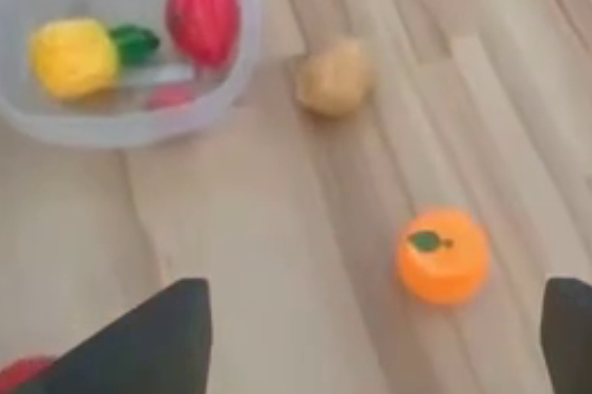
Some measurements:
In photo terms, if a rope tied to the orange fruit @ <444, 239> is pulled leftwards, does the orange fruit @ <444, 239> move away from the centre or toward the centre?
A: toward the centre
B: away from the centre
Answer:
A
Which image direction, right or left, takes a centred tool toward the orange fruit @ <444, 239>?
A: right
B: left
Answer:
A
